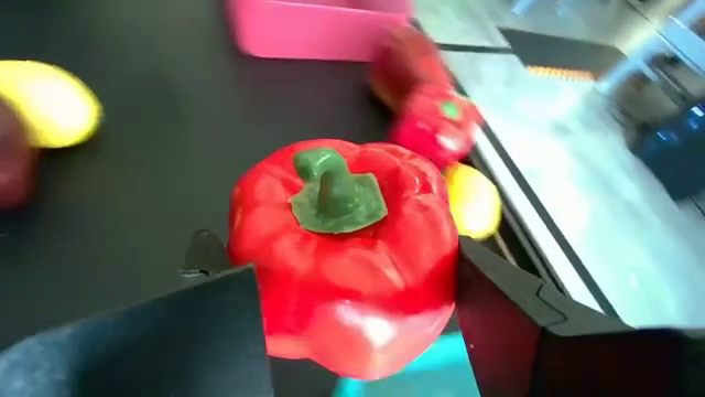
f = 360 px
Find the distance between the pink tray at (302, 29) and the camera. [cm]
35.5 centimetres
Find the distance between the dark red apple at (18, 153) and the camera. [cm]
19.5 centimetres
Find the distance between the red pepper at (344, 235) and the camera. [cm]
9.7 centimetres
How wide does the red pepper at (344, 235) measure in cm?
5.9 centimetres
